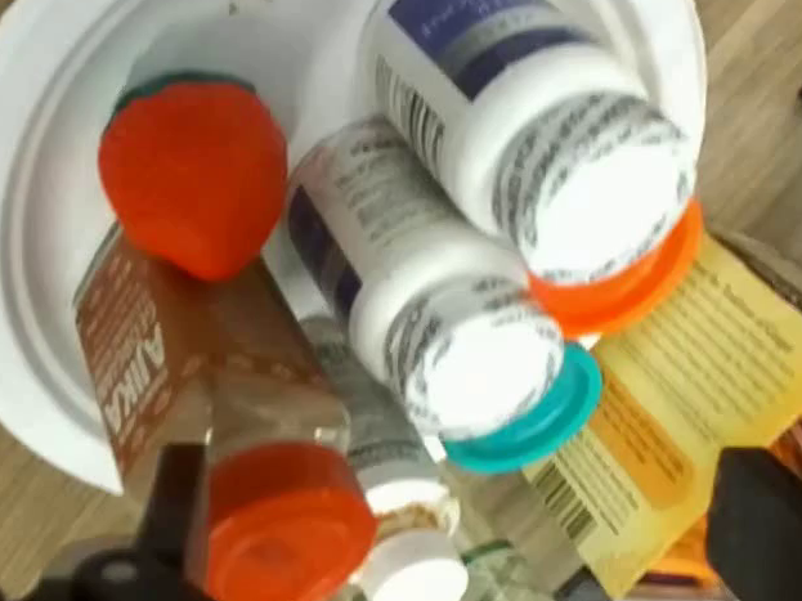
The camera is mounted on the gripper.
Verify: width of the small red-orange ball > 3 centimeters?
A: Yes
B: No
A
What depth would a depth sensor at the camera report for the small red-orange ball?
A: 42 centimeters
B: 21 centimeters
B
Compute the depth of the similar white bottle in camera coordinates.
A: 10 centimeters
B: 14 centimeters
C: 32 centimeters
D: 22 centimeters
D
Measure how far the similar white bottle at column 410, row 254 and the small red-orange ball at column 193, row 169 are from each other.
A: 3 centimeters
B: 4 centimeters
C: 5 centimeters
C
